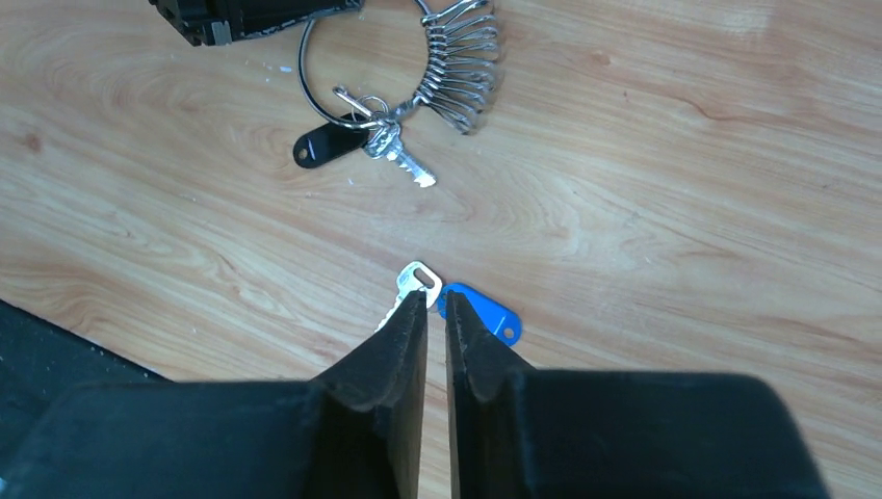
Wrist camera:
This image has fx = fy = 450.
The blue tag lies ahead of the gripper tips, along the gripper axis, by 40 mm.
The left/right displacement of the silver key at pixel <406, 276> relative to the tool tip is 11 mm to the left.
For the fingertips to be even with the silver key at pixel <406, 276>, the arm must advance 66 mm.
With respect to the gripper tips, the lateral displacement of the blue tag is 40 mm to the right.
